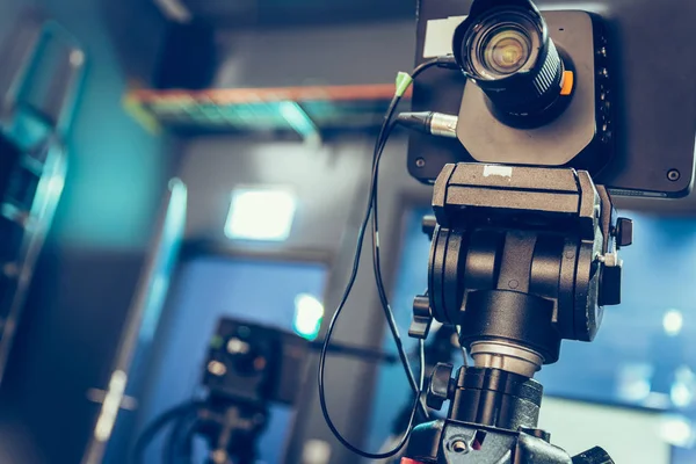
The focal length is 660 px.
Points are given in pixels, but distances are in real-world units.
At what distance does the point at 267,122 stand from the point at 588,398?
65.4 inches

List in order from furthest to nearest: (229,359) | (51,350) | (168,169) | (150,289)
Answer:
(168,169), (51,350), (150,289), (229,359)

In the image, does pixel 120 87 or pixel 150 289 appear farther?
pixel 120 87

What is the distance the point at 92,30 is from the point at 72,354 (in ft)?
4.18

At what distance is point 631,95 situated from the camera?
0.72 meters

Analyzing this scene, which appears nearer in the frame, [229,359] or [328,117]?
[229,359]

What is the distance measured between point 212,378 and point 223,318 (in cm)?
16

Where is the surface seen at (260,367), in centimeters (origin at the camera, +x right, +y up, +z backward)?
(-22, -34, -166)

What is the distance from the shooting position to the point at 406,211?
8.04 ft

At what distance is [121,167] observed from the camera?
2.76 metres

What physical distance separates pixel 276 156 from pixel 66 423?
1330mm

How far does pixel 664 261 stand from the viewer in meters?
2.06

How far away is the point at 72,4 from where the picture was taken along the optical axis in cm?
257

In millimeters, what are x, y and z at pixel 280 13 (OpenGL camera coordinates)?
(-301, 971, -2951)

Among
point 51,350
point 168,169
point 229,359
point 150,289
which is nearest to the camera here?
point 229,359

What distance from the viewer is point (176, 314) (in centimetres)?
278

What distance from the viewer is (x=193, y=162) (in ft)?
9.97

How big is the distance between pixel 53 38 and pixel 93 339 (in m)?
1.15

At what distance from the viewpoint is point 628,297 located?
2.06 m

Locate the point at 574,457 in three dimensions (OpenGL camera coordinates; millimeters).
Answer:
(221, -220, -648)

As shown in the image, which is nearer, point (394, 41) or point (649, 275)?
point (649, 275)

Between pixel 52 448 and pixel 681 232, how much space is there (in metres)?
2.29

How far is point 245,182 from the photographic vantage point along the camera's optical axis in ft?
9.39
